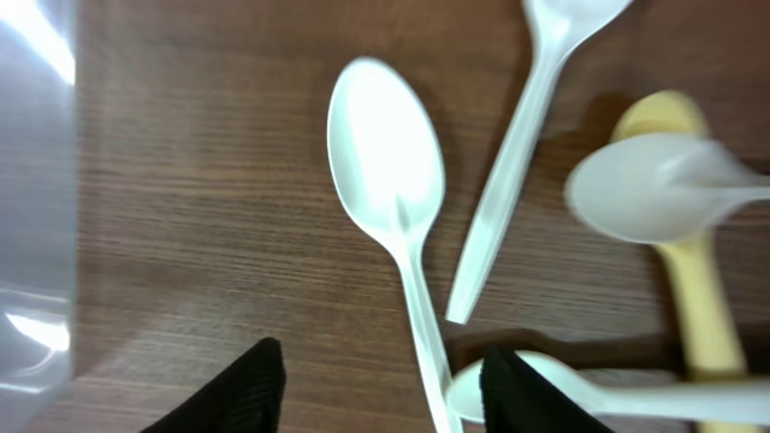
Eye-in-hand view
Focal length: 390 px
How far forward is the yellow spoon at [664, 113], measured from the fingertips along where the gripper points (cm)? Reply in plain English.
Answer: The approach depth from the fingertips to the yellow spoon at [664, 113] is about 5.7 centimetres.
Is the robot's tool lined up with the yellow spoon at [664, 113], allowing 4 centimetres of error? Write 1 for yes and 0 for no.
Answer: 0
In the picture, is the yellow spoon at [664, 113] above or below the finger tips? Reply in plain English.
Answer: The yellow spoon at [664, 113] appears above the finger tips in the picture.
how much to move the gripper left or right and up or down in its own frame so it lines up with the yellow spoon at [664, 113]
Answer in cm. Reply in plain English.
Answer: To line the gripper up with the yellow spoon at [664, 113] in its own frame, it should move 9.2 centimetres to the right and 4.9 centimetres up.
